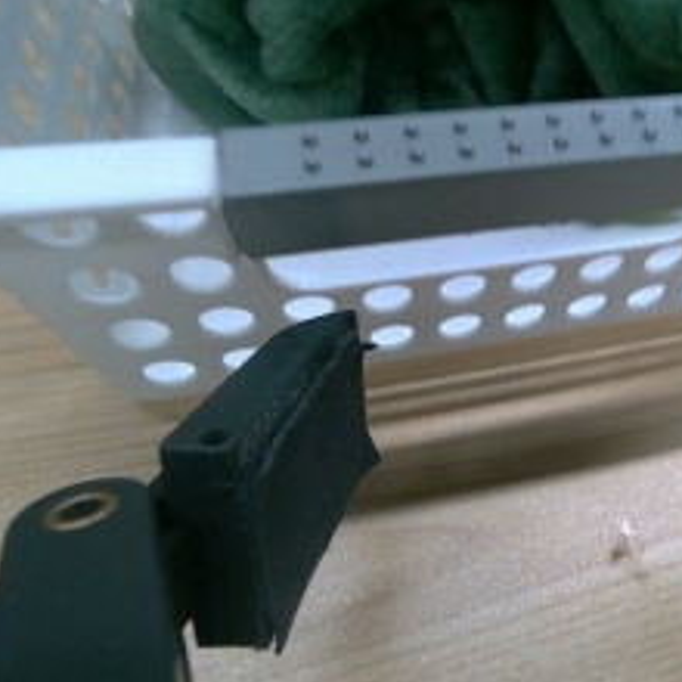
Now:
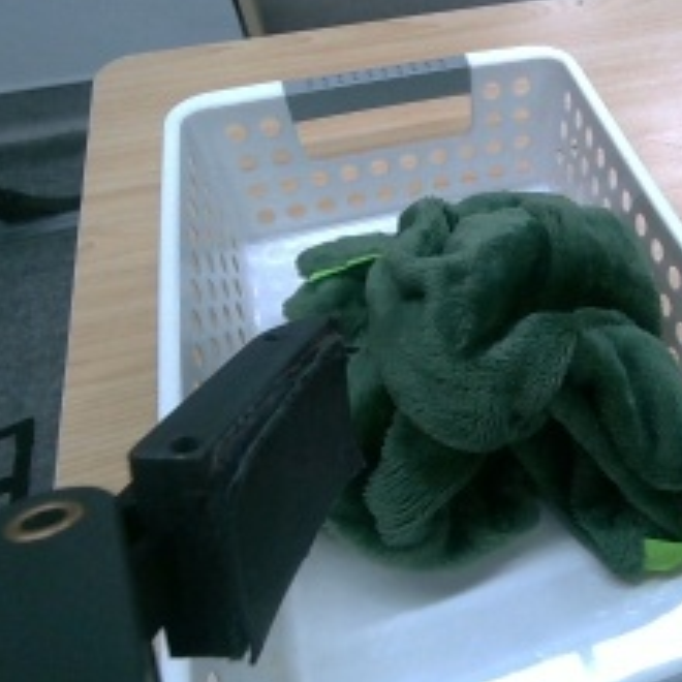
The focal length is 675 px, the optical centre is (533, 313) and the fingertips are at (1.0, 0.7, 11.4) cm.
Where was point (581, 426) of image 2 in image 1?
out of view
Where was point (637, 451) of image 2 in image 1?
out of view
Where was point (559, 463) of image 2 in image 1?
[519, 48]
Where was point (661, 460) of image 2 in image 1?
[650, 4]
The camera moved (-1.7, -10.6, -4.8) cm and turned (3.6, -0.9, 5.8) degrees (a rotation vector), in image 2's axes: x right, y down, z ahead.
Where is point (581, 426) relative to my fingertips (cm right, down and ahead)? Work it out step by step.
Match in image 1: out of view, so can't triangulate
Estimated depth ≈ 20.0 cm
Right of the camera = (x - centre x) * depth / focal length = (581 - 533) * 20.0 / 675 = 1.4 cm
Down from the camera = (y - centre y) * depth / focal length = (426 - 313) * 20.0 / 675 = 3.3 cm
Offset = (right, down, depth) - fingertips = (1.4, 3.3, 20.0) - (1.0, 0.7, 11.4) = (0.4, 2.6, 8.6) cm
Would the fingertips close on that exact spot? no
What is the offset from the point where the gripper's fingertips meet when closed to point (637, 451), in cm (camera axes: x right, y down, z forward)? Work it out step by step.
Match in image 1: out of view, so can't triangulate
Estimated depth ≈ 20.3 cm
Right of the camera = (x - centre x) * depth / focal length = (637 - 533) * 20.3 / 675 = 3.1 cm
Down from the camera = (y - centre y) * depth / focal length = (451 - 313) * 20.3 / 675 = 4.2 cm
Offset = (right, down, depth) - fingertips = (3.1, 4.2, 20.3) - (1.0, 0.7, 11.4) = (2.1, 3.5, 8.9) cm
Would the fingertips close on that exact spot? no
